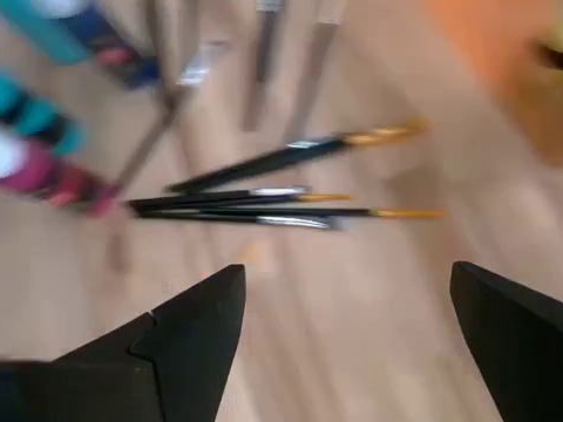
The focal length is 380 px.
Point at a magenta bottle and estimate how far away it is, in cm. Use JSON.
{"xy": [2, 160], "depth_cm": 20.9}
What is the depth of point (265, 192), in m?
0.270
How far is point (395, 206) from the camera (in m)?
0.258
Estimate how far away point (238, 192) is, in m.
0.273
